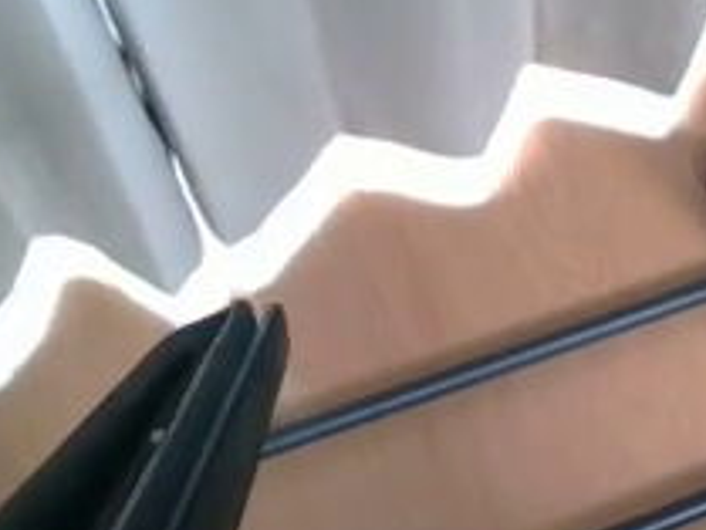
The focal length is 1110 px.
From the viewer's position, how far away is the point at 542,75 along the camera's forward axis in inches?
39.24

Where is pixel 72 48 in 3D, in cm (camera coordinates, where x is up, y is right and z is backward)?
(12.4, -15.7, -71.0)

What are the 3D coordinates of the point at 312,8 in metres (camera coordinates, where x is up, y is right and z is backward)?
(0.182, -0.024, -0.839)

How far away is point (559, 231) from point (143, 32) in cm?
38.1

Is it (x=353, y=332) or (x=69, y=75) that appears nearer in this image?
(x=69, y=75)

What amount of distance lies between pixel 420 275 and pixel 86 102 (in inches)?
12.07

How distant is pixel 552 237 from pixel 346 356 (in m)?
0.201

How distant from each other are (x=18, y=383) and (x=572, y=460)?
0.433 m

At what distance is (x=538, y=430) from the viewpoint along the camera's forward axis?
0.845 m

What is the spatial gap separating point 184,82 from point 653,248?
0.398 metres

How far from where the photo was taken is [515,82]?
95.4 centimetres

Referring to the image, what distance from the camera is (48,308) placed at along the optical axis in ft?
3.136

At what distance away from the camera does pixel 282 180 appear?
928 millimetres

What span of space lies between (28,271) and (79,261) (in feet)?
0.125

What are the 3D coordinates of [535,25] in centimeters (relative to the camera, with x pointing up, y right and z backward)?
(20.1, 15.4, -94.2)

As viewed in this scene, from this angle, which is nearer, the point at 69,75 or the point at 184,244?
the point at 69,75

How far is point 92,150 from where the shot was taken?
0.788m

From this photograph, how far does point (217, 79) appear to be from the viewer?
0.803 m

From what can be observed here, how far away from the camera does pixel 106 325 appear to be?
3.098 ft

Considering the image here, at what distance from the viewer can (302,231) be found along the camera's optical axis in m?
0.969
